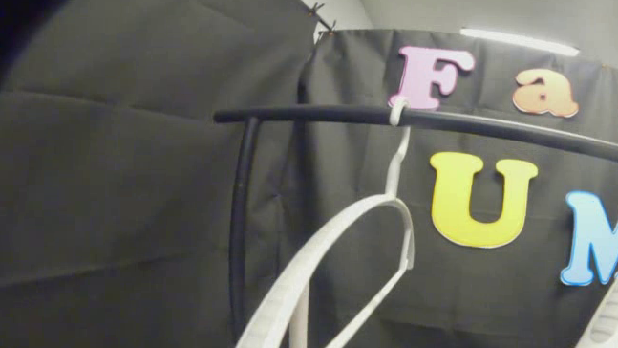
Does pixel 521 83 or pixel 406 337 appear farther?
pixel 521 83

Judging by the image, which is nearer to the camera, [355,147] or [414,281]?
[414,281]

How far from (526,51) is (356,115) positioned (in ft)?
3.686

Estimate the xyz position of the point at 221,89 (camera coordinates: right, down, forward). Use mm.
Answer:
(-280, -290, 868)

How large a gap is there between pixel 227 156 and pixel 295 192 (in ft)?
0.883

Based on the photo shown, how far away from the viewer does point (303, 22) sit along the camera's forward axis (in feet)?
3.883

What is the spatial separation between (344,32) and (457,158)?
818 millimetres

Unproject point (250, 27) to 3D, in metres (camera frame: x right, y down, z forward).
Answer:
(-0.250, -0.582, 0.951)

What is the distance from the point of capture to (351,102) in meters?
1.062

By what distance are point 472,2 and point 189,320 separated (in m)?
3.019

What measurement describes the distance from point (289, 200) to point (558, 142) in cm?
86.6

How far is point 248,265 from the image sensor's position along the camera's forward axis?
85.8cm

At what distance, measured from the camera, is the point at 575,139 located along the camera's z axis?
178 millimetres

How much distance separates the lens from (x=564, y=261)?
0.592 m

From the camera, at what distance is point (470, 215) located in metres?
0.790

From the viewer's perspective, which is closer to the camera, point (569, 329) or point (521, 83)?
point (569, 329)

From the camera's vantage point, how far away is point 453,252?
747 mm

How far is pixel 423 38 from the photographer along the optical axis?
107.0 cm

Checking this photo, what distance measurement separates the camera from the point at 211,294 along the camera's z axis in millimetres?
749

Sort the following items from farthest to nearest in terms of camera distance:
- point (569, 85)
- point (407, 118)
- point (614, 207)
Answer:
point (569, 85) → point (614, 207) → point (407, 118)

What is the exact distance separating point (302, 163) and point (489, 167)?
23.77 inches

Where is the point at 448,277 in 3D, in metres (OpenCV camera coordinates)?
(0.372, 0.320, 0.721)

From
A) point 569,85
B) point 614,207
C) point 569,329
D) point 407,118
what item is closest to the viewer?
point 407,118
